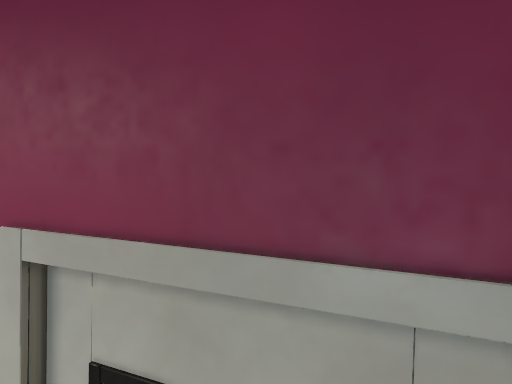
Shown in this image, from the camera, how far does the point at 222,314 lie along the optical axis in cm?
54.5

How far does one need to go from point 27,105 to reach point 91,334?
447 mm

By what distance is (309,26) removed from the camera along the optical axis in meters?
0.454

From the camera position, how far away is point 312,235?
1.495ft

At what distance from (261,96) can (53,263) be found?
1.542ft

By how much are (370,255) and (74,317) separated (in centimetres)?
56.6

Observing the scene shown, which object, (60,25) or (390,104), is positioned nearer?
(390,104)

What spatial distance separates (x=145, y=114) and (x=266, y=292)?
330 millimetres

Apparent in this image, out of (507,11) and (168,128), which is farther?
(168,128)

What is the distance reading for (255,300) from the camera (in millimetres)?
522

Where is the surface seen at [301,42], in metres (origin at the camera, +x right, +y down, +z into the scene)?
(0.058, -0.192, 0.458)

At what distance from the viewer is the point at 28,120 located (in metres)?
0.678

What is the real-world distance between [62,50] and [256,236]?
0.491 m

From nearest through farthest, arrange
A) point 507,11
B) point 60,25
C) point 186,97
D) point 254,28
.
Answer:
point 507,11 → point 254,28 → point 186,97 → point 60,25

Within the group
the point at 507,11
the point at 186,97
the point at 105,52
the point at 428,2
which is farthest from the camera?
the point at 105,52

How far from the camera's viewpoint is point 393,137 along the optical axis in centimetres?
41.5

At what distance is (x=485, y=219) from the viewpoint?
0.379 m

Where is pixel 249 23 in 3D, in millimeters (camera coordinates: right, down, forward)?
(-9, -230, 488)

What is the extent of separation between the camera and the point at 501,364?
0.400 metres

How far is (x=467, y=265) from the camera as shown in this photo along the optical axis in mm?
386

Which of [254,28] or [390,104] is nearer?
[390,104]

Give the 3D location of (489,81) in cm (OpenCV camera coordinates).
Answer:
(24.5, -11.6, 37.5)

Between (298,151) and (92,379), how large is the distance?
560 mm
